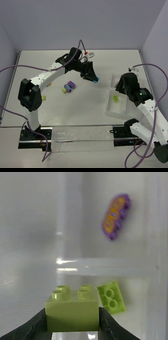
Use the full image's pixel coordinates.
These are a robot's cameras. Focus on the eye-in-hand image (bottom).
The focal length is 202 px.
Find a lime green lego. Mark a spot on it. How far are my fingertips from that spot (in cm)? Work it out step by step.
Where the fingertips would meet: at (74, 312), depth ≈ 14.9 cm
Lime green lego: at (72, 308), depth ≈ 12.6 cm
Forward = object depth - fingertip depth = 12.6 - 14.9 = -2.3 cm
Right of the fingertips ≈ -0.1 cm
Down from the fingertips ≈ -0.5 cm
Total distance = √(forward² + right² + down²) = √((-2.3)² + (-0.1)² + (-0.5)²) = 2.4 cm
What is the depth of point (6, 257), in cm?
35.4
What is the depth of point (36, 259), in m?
0.340
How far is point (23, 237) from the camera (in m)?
0.344
